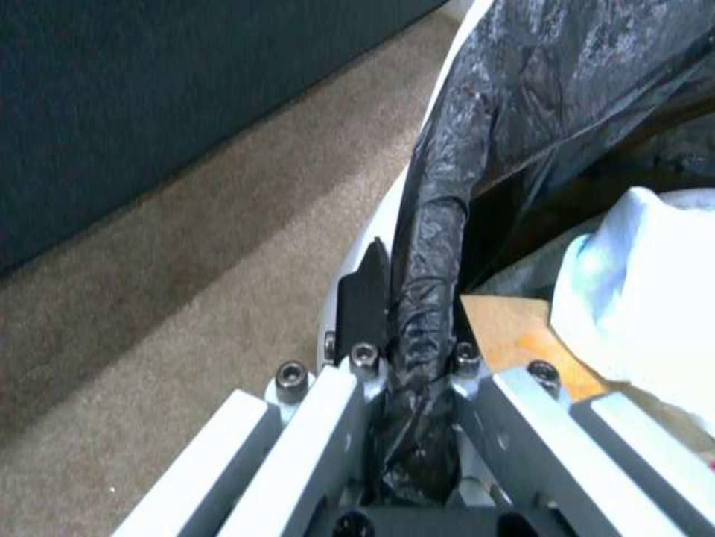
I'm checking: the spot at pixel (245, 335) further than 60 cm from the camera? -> No.
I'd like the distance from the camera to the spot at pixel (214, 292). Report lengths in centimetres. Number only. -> 43.2
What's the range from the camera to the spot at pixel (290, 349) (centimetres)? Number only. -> 42.9
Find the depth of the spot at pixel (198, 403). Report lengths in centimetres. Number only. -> 38.5
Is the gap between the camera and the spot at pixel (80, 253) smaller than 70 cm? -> Yes.
